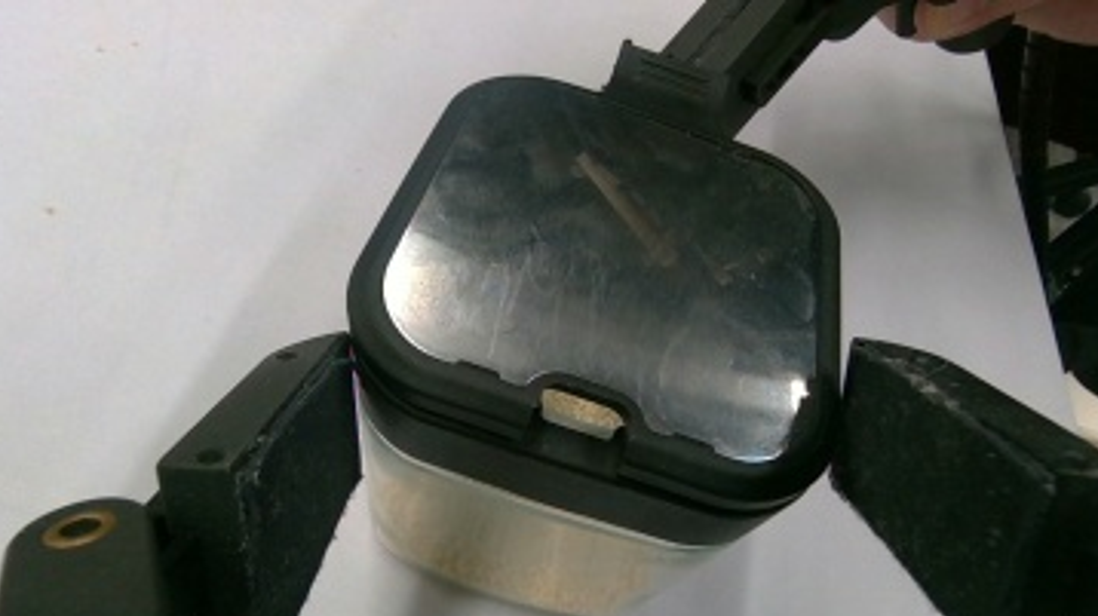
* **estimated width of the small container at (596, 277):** 6 cm
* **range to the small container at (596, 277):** 9 cm
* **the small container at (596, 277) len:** 10 cm
